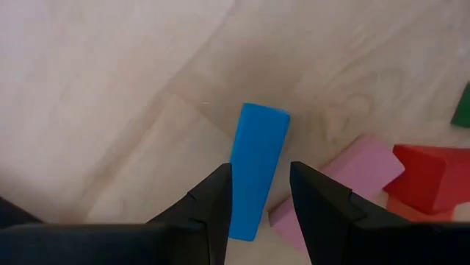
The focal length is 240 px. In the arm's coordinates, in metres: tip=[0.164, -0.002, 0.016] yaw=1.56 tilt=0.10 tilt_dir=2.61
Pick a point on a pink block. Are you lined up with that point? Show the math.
Pink block: at (352, 165)
Spot straight below the gripper: (256, 167)
Error right in the image ≈ 0.051 m
Error up in the image ≈ -0.001 m
Image right, in the arm's axes = (cos(yaw), sin(yaw)) = (cos(1.56), sin(1.56)) = (0.011, 1.000)
Image up, in the arm's axes = (-sin(yaw), cos(yaw)) = (-1.000, 0.011)
Move = error right × image right + error up × image up = 0.051 × (0.011, 1.000) + (-0.001) × (-1.000, 0.011) = (0.002, 0.051) m
Target = tip + move = (0.164, -0.002) + (0.002, 0.051) = (0.166, 0.049) m
Distance to move = √(0.002² + 0.051²) = 0.051 m
Lined up (within 0.02 m)? 0.051 ≥ 0.02, so no
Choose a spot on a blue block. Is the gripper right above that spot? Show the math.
Blue block: at (258, 140)
Spot straight below the gripper: (256, 167)
Error right in the image ≈ 0.002 m
Error up in the image ≈ 0.014 m
Image right, in the arm's axes = (cos(yaw), sin(yaw)) = (cos(1.56), sin(1.56)) = (0.011, 1.000)
Image up, in the arm's axes = (-sin(yaw), cos(yaw)) = (-1.000, 0.011)
Move = error right × image right + error up × image up = 0.002 × (0.011, 1.000) + 0.014 × (-1.000, 0.011) = (-0.014, 0.002) m
Target = tip + move = (0.164, -0.002) + (-0.014, 0.002) = (0.150, 0.000) m
Distance to move = √((-0.014)² + 0.002²) = 0.014 m
Lined up (within 0.02 m)? 0.014 < 0.02, so yes
